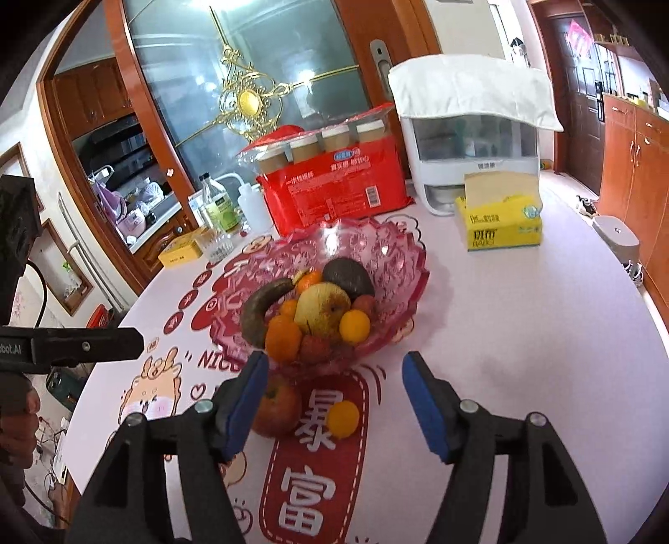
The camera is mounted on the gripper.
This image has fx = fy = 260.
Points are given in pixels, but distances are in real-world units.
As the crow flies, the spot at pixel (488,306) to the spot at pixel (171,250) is eighty-one centimetres.
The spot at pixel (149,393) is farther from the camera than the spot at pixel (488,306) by five centimetres.
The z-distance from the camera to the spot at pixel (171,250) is sixty-seven centimetres.
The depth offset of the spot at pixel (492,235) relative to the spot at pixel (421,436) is twelve centimetres.
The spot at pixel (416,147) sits thirty-six centimetres from the camera.
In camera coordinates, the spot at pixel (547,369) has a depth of nineteen centimetres.
